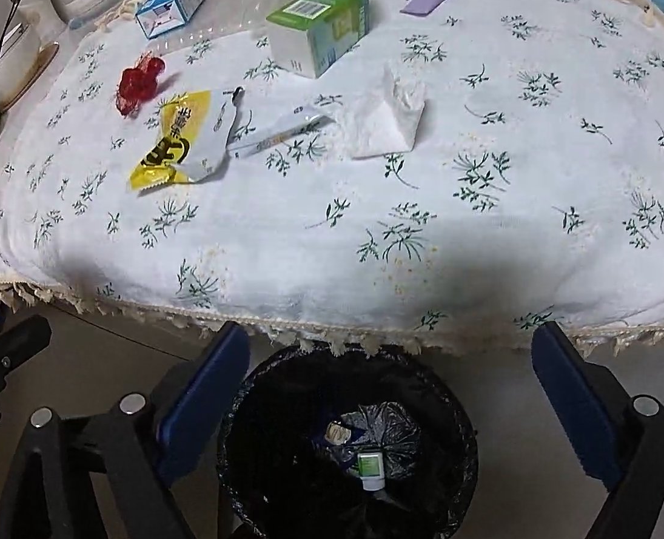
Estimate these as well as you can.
Point x=438, y=95 has a depth from the camera of 9 inches.
In this image, the depth of the thin white packet at pixel x=276, y=134 is roughly 10 inches.
Measured from the camera, the closer of point x=373, y=515 and the small green-and-white bottle at pixel x=370, y=467 is point x=373, y=515.
Seen from the camera, point x=490, y=86 lies at a depth of 9 inches.
